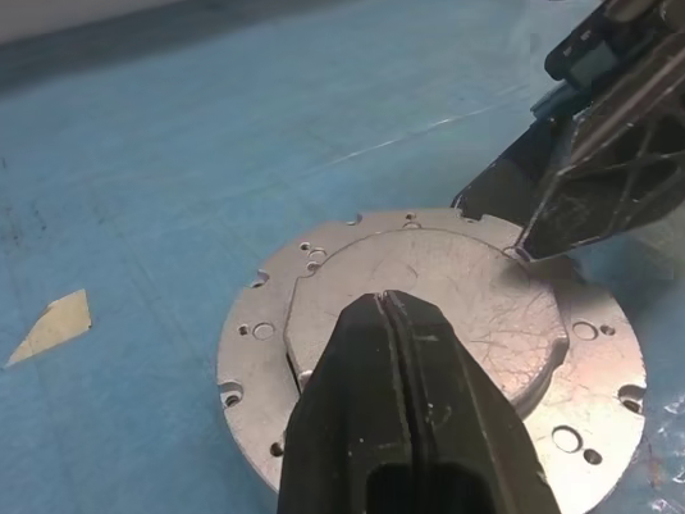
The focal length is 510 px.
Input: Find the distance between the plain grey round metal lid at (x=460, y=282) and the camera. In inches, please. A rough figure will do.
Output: 5
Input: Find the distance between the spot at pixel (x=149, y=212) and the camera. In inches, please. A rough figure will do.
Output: 9
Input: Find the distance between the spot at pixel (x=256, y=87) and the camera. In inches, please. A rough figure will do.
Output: 13
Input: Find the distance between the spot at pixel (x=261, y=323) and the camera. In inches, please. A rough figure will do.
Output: 5
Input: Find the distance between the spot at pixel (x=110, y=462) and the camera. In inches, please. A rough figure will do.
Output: 5
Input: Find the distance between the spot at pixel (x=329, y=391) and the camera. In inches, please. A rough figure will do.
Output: 3
